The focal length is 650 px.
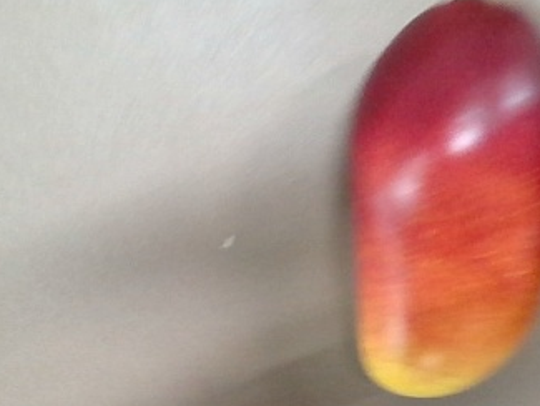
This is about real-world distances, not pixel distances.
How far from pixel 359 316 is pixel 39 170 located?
0.118m

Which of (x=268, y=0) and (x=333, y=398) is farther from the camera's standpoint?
(x=333, y=398)

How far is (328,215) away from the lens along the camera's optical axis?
8.96 inches

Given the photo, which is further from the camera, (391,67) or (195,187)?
(195,187)

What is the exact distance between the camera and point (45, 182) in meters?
0.223

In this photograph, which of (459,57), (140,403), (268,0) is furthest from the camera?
(140,403)

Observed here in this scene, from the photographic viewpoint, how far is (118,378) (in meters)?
0.235

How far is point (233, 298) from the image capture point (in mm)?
231

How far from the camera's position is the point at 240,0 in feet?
0.709

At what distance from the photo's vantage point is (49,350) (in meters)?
0.232

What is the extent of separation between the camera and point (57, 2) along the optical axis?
0.704 feet

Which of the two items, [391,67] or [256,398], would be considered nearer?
[391,67]

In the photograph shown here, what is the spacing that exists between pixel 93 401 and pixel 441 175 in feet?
0.498

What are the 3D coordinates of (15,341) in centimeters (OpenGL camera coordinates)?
(-9.2, -5.1, -23.2)

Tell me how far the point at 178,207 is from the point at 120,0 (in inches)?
2.68

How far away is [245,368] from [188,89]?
0.333 feet

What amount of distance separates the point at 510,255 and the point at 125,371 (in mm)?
142

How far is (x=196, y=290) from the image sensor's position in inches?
9.07

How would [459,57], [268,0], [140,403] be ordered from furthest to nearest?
[140,403] → [268,0] → [459,57]

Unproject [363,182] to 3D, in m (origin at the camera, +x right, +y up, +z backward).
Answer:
(0.027, 0.006, -0.190)

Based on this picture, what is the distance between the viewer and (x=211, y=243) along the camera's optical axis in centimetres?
22.8

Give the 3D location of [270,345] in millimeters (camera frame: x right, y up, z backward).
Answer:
(0, -53, -234)

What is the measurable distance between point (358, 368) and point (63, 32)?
0.505ft
